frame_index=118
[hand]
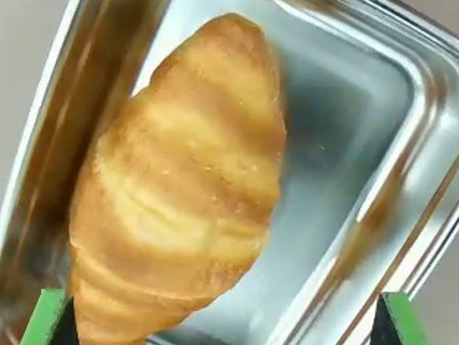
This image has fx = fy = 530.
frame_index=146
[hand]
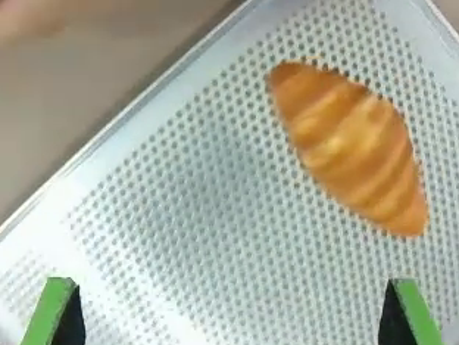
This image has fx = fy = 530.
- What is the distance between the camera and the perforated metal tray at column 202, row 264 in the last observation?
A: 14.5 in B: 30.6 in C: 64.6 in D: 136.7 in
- A
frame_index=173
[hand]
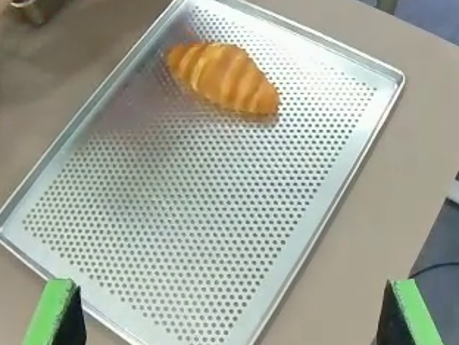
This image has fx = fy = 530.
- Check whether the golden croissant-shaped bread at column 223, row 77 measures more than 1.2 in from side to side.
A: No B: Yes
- B
